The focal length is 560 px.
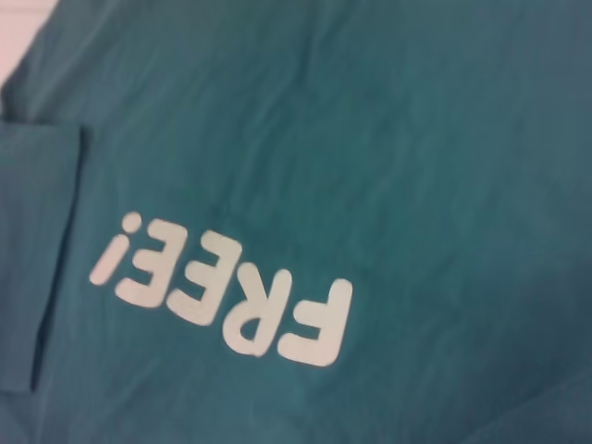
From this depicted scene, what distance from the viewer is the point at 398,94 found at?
1.088 ft

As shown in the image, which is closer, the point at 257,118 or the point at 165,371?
the point at 165,371

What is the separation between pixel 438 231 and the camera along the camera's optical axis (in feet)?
0.956

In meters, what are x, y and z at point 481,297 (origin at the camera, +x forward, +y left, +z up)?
(0.272, -0.087, -0.035)

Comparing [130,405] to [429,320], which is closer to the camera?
[429,320]

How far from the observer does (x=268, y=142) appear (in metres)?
0.350

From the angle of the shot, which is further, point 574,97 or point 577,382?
point 574,97

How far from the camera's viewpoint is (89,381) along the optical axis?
330 mm

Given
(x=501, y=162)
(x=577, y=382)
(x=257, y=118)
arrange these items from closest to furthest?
(x=577, y=382) → (x=501, y=162) → (x=257, y=118)

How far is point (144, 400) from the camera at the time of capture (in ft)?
1.026

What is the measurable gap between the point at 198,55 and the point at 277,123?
0.311 ft

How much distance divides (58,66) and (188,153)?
0.160m

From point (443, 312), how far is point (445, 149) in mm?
91

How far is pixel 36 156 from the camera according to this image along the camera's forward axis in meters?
0.408

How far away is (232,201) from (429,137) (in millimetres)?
122

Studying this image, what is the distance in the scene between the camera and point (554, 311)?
0.259m

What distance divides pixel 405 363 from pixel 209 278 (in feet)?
0.405

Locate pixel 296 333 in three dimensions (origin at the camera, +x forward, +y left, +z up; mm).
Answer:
(297, 3, -58)

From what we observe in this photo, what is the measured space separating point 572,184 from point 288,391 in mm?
175

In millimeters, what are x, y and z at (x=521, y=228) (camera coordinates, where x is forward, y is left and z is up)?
(278, -108, -1)

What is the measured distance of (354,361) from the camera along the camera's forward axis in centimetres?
28.1

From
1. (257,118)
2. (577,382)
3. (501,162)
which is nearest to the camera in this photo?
(577,382)

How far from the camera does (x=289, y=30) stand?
1.247 ft
